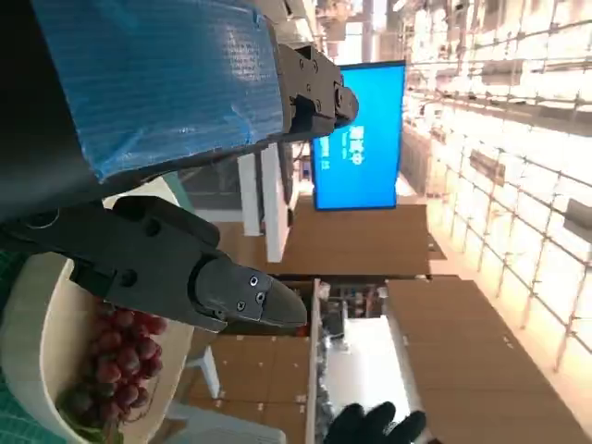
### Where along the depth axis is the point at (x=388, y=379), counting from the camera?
It's about 255 centimetres away.

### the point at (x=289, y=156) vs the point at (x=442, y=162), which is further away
I think the point at (x=442, y=162).

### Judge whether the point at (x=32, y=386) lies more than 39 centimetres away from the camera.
No.

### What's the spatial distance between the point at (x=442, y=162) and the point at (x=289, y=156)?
approx 378 centimetres

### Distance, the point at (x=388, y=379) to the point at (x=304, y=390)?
About 78 centimetres, straight-line.

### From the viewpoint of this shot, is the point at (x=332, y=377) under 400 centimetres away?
Yes.

